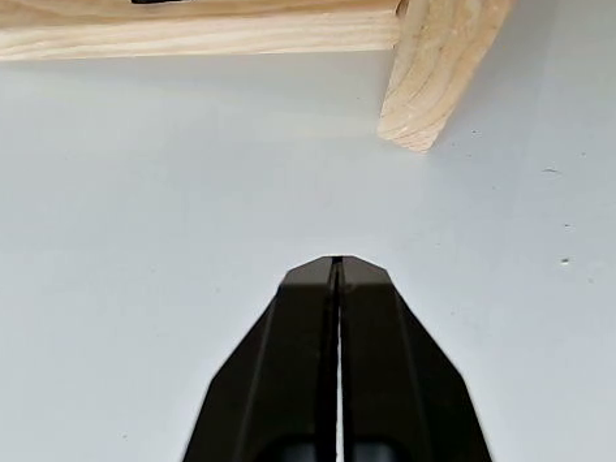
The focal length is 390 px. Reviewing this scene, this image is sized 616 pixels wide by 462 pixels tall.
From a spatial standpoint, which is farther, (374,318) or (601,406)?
(601,406)

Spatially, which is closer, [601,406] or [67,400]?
[601,406]

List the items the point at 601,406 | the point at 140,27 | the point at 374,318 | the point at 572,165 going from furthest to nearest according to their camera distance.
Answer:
the point at 140,27 > the point at 572,165 > the point at 601,406 > the point at 374,318

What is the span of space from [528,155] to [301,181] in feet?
0.313

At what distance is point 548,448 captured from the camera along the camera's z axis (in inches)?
5.12

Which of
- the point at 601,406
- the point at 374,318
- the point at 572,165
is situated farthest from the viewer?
the point at 572,165

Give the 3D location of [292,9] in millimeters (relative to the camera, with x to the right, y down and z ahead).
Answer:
(-7, -98, 178)

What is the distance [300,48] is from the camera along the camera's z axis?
7.45 inches

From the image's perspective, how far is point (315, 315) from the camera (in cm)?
6.8

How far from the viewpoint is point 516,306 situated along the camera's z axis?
0.472 feet

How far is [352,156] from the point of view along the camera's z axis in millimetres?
171

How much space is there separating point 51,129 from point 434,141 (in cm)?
18.1

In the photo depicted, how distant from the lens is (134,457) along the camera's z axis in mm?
152

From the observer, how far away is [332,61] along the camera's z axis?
0.608 ft

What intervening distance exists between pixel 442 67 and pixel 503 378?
0.369 feet

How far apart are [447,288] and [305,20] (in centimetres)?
13.1

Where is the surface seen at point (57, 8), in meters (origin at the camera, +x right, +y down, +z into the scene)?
(-0.120, -0.107, 0.201)

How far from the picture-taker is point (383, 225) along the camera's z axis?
16.1 centimetres

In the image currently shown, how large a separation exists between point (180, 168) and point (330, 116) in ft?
0.235

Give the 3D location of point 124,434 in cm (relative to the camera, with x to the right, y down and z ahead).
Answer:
(-7.0, 7.8, 15.5)

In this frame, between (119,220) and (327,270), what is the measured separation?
13.1 centimetres

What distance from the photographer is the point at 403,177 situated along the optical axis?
16.5 cm

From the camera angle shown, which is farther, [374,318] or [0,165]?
[0,165]
